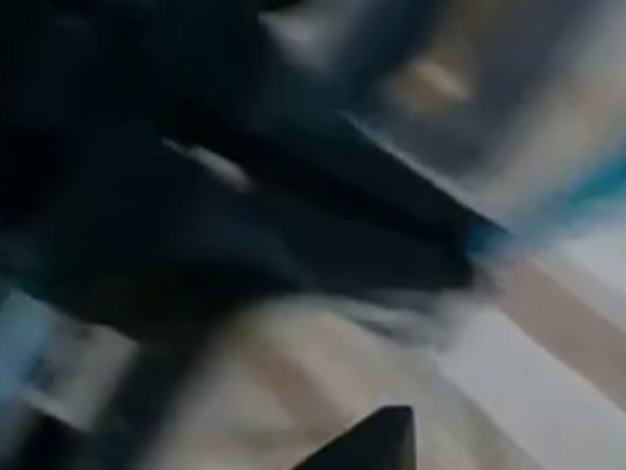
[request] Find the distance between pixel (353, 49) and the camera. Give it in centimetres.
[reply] about 57.3 centimetres
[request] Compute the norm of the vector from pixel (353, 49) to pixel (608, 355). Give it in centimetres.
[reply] about 27.9 centimetres
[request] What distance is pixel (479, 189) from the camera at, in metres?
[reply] about 0.490 metres
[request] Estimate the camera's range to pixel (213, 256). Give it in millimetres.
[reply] about 172 millimetres
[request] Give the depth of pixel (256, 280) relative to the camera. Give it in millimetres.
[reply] about 181 millimetres
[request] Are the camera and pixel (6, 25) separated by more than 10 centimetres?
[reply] yes
